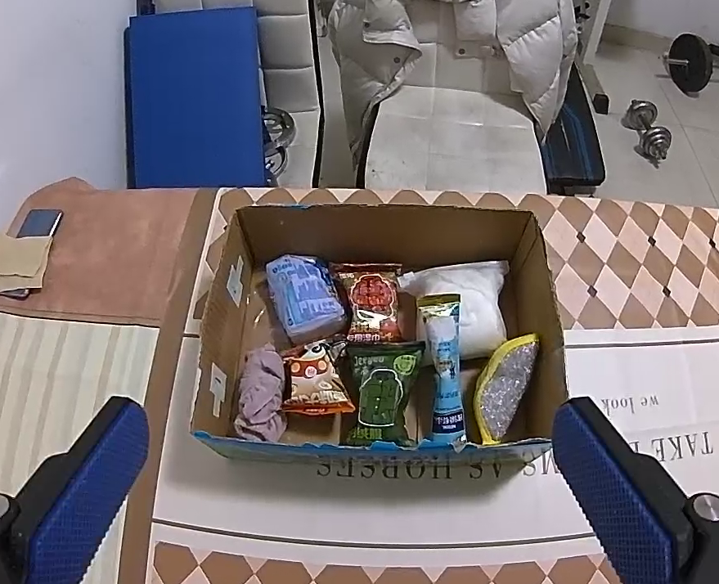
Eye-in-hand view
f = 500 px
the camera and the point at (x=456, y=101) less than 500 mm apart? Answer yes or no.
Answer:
No.
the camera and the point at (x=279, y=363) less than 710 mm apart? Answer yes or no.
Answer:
Yes.
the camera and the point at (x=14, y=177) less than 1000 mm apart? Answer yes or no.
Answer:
Yes.
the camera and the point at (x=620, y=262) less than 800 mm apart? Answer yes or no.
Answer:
Yes.
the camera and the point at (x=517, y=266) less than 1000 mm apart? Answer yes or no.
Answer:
Yes.
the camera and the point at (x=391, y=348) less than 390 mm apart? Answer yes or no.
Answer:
No.
